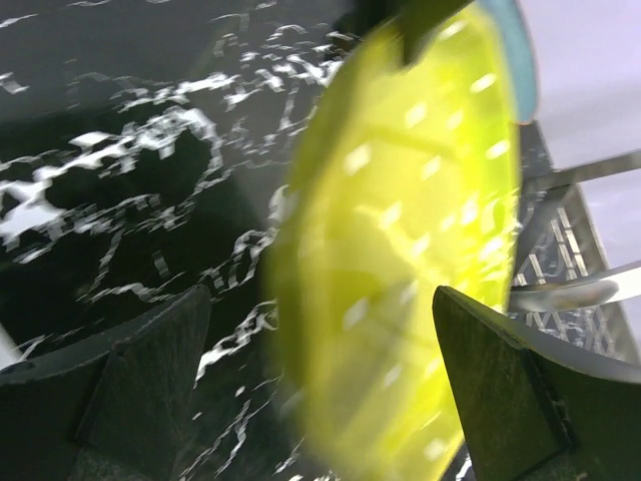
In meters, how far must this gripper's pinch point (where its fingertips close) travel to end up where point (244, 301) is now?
0.130

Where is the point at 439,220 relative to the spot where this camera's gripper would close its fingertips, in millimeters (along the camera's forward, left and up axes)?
(17, -50, 29)

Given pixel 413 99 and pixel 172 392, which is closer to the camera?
pixel 172 392

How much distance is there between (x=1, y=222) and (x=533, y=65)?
1.754 feet

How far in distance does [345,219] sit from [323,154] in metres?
0.021

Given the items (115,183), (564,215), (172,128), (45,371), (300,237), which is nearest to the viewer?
(45,371)

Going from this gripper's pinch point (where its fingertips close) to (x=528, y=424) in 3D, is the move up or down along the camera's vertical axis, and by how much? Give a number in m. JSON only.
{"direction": "down", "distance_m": 0.017}

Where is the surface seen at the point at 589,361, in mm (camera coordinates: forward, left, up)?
(76, -52, -23)

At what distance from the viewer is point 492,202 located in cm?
20.3

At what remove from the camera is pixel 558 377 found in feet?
0.227

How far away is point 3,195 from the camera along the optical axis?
0.633 feet

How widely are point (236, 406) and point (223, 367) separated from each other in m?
0.027

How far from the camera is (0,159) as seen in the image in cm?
19.4

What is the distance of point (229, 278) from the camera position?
26.2 centimetres

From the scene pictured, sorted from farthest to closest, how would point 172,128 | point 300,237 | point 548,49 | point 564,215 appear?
point 548,49
point 564,215
point 172,128
point 300,237

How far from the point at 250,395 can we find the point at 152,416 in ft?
0.555

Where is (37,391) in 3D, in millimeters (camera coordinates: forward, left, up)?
(61, 45, -23)

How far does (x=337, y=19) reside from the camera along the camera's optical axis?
1.195 feet

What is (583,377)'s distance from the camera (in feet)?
0.207

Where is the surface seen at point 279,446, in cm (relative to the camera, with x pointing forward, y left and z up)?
(26.7, 3.1, -13.8)

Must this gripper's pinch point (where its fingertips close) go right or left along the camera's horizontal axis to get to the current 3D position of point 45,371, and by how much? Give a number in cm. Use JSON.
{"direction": "left", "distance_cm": 4.9}

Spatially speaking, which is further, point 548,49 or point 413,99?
point 548,49

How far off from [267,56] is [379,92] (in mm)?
224

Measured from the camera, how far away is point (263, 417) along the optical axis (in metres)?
0.262

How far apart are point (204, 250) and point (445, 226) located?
0.507 ft

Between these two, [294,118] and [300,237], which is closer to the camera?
[300,237]

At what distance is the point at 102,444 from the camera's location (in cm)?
7.8
